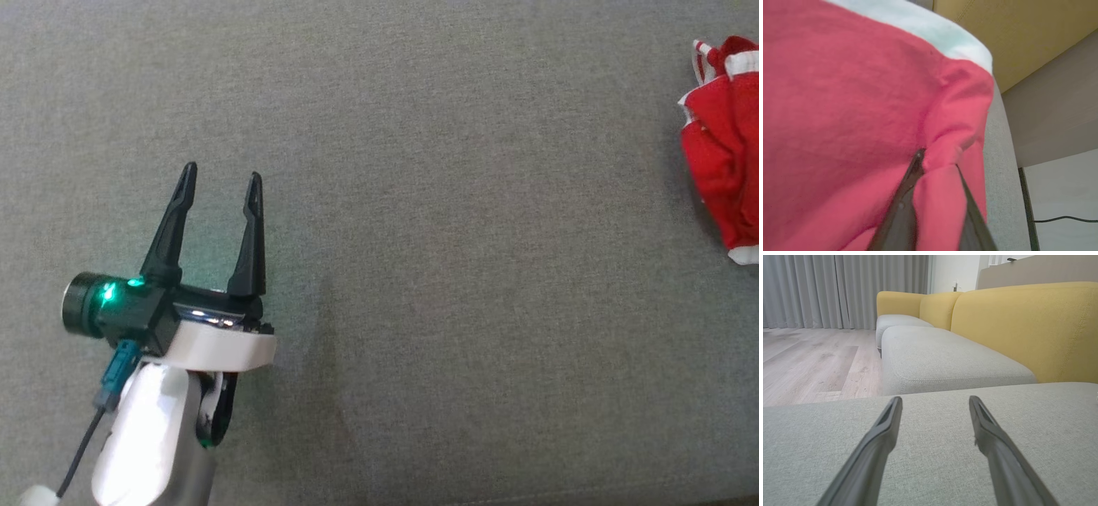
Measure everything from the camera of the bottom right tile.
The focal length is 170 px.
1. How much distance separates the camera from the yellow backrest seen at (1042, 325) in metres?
0.67 m
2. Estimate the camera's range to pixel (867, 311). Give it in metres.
3.18 m
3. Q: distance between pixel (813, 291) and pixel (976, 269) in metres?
2.68 m
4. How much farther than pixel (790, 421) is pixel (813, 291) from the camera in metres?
2.59 m
